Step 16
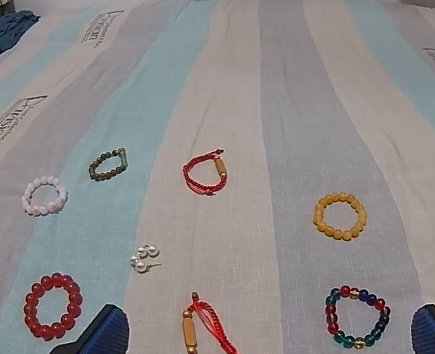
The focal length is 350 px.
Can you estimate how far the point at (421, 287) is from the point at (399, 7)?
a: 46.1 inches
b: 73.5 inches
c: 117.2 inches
a

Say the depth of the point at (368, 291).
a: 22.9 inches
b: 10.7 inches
b

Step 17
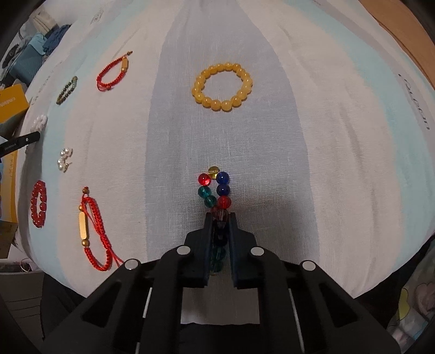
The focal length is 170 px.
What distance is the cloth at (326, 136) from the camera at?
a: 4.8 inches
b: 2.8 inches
a

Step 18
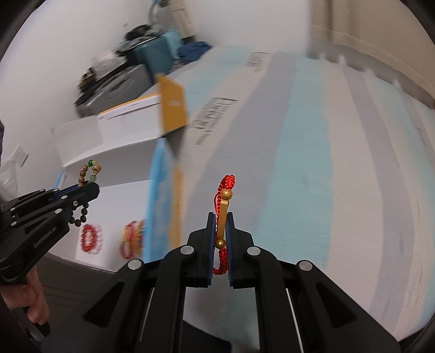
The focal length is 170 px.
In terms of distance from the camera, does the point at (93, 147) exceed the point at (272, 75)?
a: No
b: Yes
a

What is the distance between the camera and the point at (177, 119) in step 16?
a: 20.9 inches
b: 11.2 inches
a

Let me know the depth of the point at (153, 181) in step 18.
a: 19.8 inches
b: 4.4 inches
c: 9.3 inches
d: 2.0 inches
c

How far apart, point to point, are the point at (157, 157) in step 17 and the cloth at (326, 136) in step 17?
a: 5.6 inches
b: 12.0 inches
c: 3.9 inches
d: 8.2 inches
a

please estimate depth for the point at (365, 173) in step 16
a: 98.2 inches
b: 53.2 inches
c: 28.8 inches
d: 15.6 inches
d

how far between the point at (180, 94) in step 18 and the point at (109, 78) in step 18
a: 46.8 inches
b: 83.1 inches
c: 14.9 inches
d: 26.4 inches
d

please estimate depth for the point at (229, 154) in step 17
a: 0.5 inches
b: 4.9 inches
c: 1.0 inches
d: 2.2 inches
b

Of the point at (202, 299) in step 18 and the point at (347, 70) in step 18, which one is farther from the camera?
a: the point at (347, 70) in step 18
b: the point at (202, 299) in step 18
a

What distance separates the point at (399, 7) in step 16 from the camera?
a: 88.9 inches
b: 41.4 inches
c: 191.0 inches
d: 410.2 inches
b

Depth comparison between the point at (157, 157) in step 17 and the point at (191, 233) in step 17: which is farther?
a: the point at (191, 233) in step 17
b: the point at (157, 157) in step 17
b

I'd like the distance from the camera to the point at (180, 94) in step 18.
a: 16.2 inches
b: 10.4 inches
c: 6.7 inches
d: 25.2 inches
a

